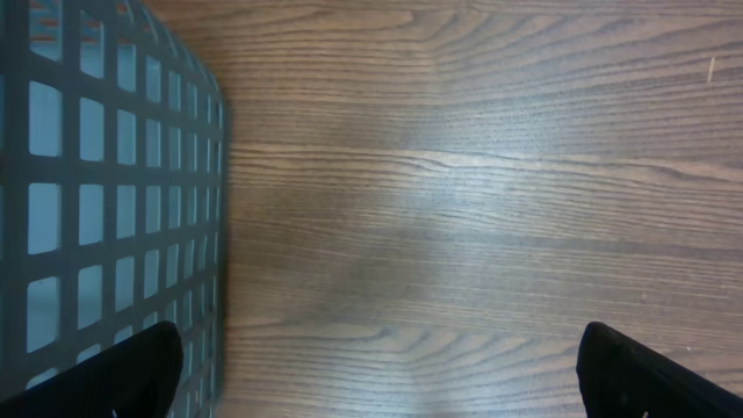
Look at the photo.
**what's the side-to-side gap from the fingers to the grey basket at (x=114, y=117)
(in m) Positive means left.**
+0.13

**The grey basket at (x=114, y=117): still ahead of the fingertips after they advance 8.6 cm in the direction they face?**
yes

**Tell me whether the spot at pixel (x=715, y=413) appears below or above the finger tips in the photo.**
below

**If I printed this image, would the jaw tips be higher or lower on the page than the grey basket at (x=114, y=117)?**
lower

